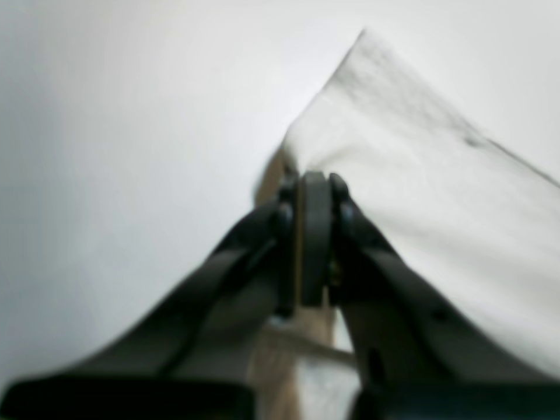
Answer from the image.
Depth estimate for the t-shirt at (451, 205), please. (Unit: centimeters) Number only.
15.2

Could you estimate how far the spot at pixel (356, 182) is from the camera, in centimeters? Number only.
14.7

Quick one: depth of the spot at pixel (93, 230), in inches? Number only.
5.5

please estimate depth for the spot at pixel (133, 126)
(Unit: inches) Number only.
5.8

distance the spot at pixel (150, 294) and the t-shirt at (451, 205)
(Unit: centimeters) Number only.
14.5

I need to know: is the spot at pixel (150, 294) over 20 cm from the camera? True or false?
false

